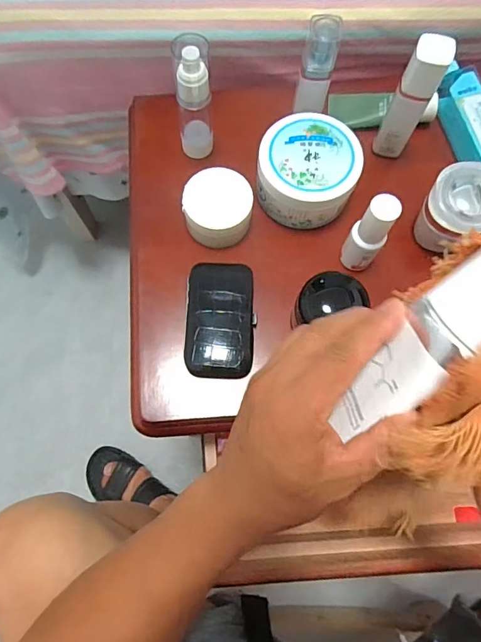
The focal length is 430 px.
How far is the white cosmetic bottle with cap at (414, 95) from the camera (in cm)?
40.5
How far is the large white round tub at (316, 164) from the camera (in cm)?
42.1
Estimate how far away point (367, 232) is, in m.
0.37
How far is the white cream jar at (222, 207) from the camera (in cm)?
41.3
